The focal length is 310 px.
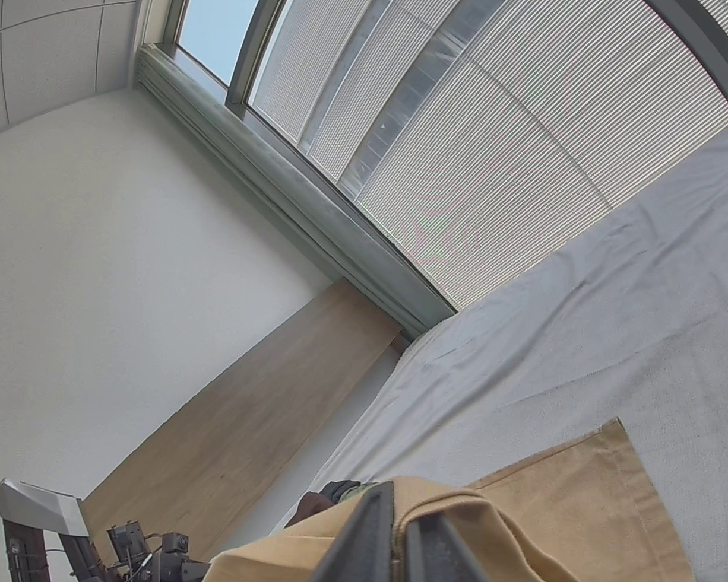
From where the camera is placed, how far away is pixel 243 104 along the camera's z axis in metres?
1.56

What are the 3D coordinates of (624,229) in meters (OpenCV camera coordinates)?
(0.601, -0.160, 0.567)

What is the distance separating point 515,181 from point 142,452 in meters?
1.53

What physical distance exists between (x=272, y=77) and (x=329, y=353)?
4.563 feet

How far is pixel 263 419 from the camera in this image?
3.269 feet

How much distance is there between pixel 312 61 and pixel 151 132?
1028 millimetres

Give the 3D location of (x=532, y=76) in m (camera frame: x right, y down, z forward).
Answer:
(0.511, -0.698, 0.789)

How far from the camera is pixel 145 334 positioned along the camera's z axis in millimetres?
1003

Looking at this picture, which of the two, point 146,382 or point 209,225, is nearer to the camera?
point 146,382

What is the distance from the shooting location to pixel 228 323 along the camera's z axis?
1187 millimetres

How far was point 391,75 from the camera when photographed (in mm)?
1076

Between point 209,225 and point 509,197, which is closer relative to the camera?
point 509,197

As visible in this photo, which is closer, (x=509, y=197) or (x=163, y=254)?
(x=509, y=197)

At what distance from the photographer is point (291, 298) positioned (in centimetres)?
139.4

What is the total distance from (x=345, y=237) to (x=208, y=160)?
971 mm

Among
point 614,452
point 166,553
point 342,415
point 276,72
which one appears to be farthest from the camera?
point 276,72

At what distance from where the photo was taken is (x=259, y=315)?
1272 millimetres

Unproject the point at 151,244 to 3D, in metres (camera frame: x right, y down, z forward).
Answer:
(-0.918, -0.215, 1.200)

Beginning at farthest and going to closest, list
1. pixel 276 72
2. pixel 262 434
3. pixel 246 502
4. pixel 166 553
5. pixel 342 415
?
pixel 276 72 > pixel 342 415 > pixel 262 434 > pixel 246 502 > pixel 166 553

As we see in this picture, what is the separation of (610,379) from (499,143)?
91.9cm

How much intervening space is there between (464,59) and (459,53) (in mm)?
26

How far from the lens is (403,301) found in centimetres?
137.6

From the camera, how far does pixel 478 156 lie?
1028mm
